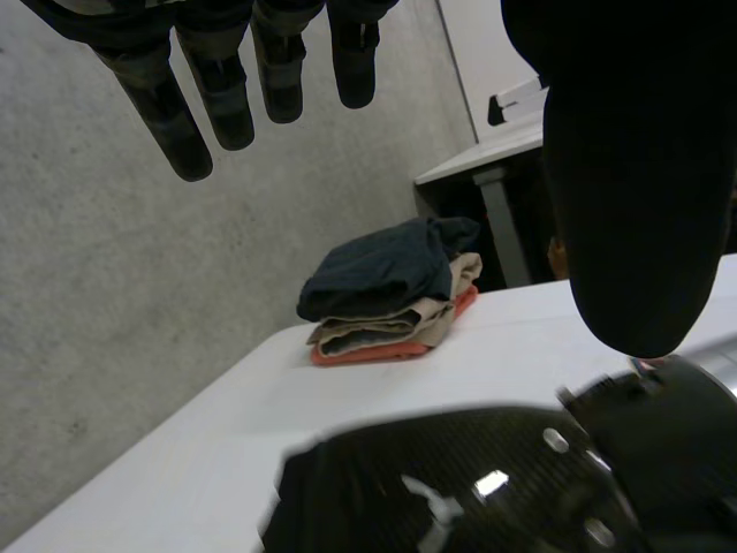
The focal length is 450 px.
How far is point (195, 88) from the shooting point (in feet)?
2.992

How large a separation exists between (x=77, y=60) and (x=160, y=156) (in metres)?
0.184

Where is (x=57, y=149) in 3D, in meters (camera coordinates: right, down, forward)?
(-0.468, -0.196, 0.670)

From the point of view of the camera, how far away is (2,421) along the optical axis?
56.1 centimetres

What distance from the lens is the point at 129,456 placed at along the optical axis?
25.94 inches

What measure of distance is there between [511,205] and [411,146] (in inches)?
18.33

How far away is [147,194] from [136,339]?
0.254 metres

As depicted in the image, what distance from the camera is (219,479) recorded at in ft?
1.669

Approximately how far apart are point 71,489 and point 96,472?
3.4cm

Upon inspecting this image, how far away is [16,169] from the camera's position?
0.621 m

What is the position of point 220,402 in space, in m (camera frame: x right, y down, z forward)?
(-0.239, 0.196, 0.723)

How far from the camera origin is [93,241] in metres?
0.694

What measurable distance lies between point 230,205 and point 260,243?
0.351 ft

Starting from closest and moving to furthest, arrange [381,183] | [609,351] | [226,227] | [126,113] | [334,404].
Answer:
[609,351]
[334,404]
[126,113]
[226,227]
[381,183]

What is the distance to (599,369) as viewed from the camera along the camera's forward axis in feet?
1.488

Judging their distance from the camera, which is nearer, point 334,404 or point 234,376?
point 334,404

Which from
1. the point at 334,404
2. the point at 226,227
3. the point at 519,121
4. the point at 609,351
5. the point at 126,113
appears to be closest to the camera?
the point at 609,351

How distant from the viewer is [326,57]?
1373mm

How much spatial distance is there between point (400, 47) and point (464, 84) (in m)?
0.590

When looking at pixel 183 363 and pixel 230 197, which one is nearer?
pixel 183 363

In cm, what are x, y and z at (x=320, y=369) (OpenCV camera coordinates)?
(-7.6, 13.8, 70.2)

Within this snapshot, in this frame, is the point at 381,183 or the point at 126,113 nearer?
the point at 126,113

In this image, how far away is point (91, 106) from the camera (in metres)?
0.726
